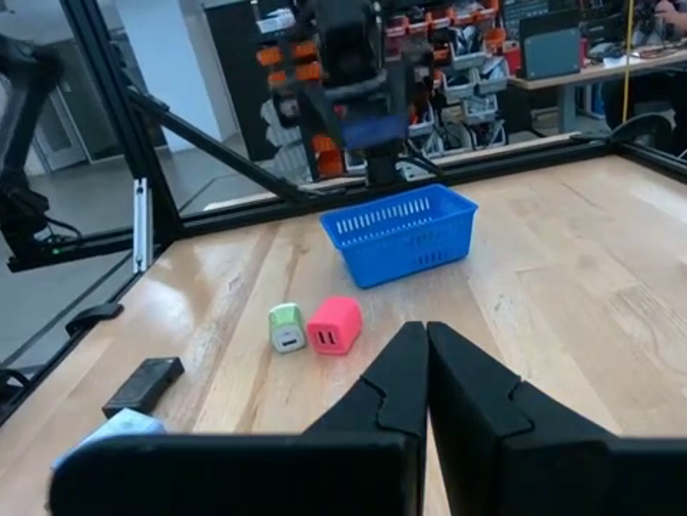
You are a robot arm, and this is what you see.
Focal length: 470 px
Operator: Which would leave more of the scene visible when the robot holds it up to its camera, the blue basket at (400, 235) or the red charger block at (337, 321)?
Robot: the red charger block
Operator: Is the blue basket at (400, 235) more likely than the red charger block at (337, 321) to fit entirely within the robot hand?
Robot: no
